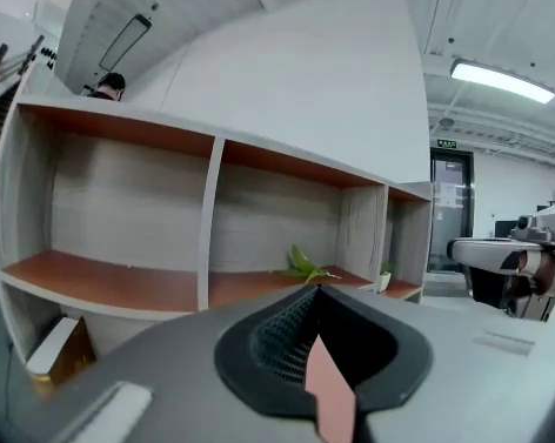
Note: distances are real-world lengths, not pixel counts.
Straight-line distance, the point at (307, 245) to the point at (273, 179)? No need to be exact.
16 cm.
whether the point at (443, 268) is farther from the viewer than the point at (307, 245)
Yes.
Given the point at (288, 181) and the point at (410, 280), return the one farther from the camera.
The point at (410, 280).
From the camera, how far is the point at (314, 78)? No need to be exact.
37 cm.
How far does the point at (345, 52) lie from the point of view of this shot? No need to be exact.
40 cm.
